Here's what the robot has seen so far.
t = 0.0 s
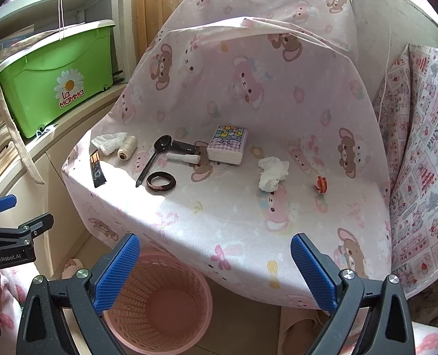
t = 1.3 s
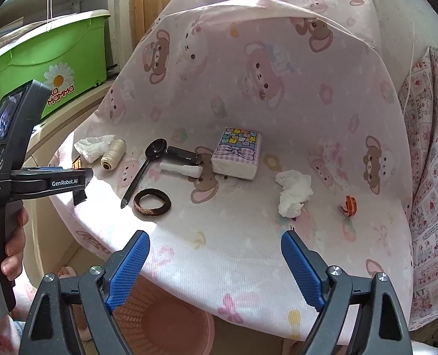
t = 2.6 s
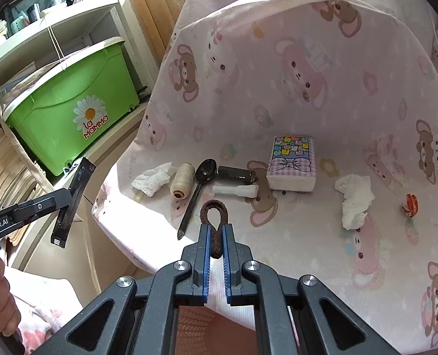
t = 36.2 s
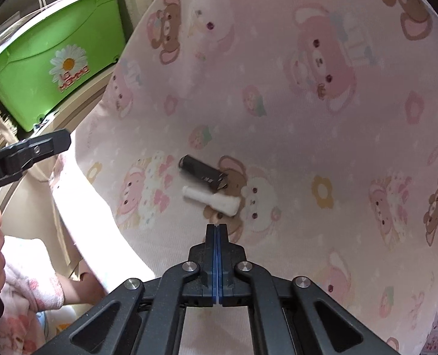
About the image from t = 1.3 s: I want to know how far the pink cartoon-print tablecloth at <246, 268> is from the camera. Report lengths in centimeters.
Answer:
14.7cm.
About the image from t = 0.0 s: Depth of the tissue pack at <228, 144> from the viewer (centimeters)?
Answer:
27.1cm.
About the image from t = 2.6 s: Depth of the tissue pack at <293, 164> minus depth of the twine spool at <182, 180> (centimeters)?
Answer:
-4.6cm.
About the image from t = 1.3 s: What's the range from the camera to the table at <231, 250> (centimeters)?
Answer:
16.0cm.
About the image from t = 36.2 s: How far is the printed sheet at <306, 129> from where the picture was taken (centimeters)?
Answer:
15.3cm.
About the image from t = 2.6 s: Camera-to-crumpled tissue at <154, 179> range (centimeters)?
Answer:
26.2cm.
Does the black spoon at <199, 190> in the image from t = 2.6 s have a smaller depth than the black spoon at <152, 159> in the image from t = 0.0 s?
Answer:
Yes.
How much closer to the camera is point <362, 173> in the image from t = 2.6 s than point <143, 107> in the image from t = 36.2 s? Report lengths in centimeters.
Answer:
4.4cm.
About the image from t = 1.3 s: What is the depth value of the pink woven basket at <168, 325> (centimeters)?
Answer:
39.2cm.
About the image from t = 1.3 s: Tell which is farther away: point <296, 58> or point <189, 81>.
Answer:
Point <189, 81>.
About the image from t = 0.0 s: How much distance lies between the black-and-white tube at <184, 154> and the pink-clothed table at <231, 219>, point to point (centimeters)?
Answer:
14.3cm.
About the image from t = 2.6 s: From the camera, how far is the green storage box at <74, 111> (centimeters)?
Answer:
38.0cm.
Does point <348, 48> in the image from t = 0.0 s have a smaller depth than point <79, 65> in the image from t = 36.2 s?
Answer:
Yes.
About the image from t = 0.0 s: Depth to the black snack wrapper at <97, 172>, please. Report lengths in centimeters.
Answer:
25.8cm.
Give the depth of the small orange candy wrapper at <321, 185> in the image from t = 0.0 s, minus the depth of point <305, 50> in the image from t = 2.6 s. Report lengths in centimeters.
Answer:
8.2cm.
